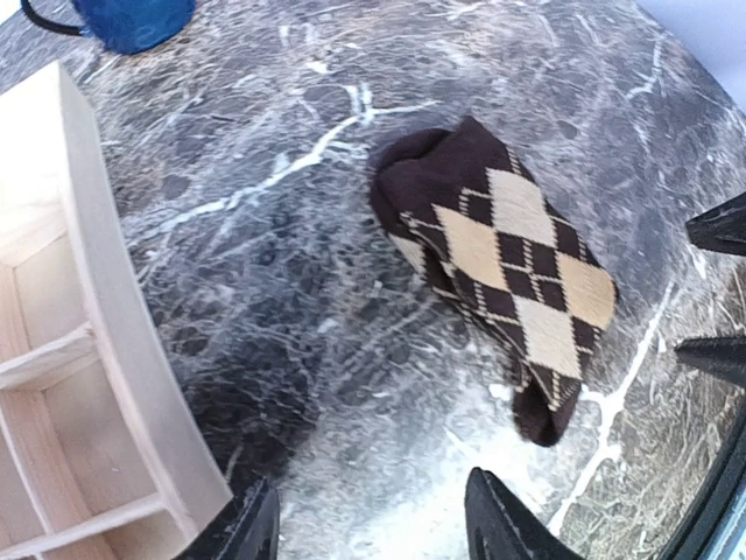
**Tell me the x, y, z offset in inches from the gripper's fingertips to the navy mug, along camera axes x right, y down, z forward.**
(-6.0, -8.5, 4.0)

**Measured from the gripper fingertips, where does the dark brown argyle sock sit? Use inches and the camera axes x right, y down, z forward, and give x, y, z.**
(2.0, -3.3, 4.0)

